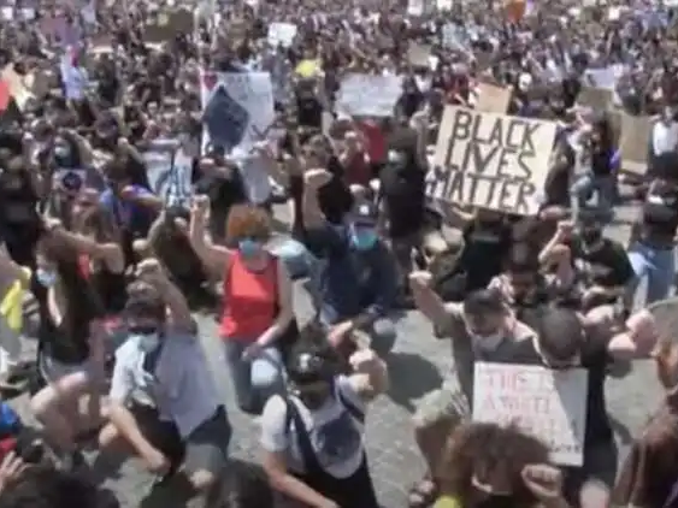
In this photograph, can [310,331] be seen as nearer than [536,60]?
Yes

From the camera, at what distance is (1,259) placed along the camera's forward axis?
665 cm

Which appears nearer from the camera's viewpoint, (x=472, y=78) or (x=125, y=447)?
(x=125, y=447)

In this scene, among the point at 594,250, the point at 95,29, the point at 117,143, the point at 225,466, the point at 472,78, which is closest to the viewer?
the point at 225,466

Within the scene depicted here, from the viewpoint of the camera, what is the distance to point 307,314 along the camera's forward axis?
954cm

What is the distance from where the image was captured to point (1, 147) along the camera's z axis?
8977 millimetres

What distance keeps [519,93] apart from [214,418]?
11.0 m

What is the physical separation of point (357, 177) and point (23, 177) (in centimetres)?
244

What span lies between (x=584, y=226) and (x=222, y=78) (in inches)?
206

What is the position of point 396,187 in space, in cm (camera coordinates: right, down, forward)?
(39, -45, 884)

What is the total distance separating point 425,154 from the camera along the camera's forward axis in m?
9.48

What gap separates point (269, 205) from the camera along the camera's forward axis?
10.9 meters

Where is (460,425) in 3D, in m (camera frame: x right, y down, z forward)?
(0.44, 0.62, 4.68)

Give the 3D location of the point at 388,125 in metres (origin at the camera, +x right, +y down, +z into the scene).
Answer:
(0.43, -1.11, 11.28)

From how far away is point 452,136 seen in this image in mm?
7744

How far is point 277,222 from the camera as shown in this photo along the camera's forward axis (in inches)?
483

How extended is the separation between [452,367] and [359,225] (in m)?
1.07

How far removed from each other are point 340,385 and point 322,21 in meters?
23.6

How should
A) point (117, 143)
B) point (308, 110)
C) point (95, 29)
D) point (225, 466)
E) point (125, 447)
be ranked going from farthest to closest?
point (95, 29) → point (308, 110) → point (117, 143) → point (125, 447) → point (225, 466)

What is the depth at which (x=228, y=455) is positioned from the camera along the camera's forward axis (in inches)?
254

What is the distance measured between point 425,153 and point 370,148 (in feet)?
3.18

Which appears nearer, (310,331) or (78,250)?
(310,331)

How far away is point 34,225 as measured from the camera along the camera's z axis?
839 centimetres
